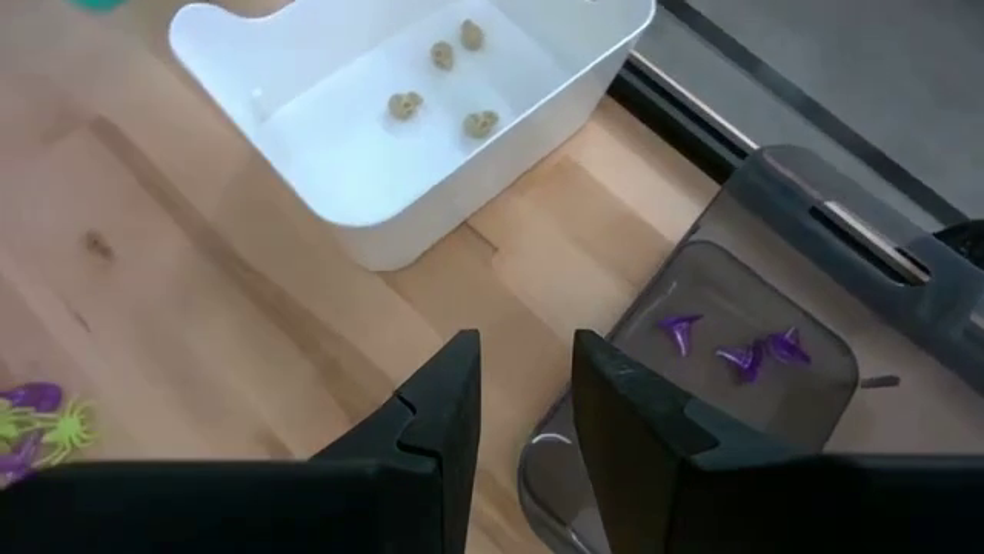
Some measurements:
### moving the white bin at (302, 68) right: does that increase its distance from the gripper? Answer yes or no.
No

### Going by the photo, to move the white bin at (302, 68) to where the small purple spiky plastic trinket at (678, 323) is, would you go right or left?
Right

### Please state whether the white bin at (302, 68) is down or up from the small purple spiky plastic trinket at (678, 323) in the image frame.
Up

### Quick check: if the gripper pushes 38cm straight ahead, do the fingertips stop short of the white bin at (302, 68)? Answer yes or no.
No

